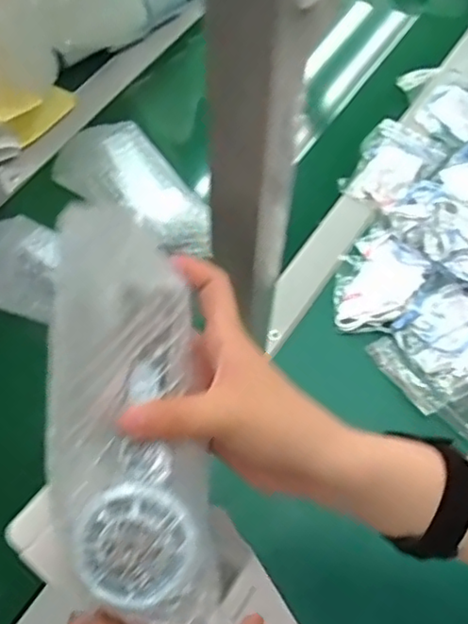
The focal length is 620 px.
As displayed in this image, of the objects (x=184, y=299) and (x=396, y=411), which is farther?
(x=396, y=411)

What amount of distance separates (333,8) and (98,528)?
3.098 ft

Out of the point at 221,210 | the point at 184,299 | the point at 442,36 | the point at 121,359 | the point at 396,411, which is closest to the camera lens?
the point at 121,359

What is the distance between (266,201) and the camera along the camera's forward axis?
1.176 feet

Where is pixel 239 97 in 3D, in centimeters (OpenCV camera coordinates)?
(0.2, -10.1, 30.2)

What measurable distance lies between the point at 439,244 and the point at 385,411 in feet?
0.592

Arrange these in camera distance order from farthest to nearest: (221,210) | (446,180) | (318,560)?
1. (446,180)
2. (318,560)
3. (221,210)

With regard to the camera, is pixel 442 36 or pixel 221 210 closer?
pixel 221 210

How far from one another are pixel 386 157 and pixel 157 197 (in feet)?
0.869

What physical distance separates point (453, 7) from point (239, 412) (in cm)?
83.4

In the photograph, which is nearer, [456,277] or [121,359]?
[121,359]

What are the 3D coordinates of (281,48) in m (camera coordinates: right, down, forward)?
(0.020, -0.111, 0.272)

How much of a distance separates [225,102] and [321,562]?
33.7cm

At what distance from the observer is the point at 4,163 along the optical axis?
70.2cm

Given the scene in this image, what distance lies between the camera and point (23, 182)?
71.1 centimetres

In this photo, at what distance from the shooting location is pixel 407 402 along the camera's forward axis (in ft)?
1.896

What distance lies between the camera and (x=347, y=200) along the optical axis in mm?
701

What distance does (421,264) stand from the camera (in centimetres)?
64.3

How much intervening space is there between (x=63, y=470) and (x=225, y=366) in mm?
89

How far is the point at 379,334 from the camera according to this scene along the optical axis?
2.014ft

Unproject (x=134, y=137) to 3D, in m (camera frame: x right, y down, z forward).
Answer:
(-0.112, -0.194, 0.709)

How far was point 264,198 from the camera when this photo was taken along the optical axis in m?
0.356

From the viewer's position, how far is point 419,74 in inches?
30.53
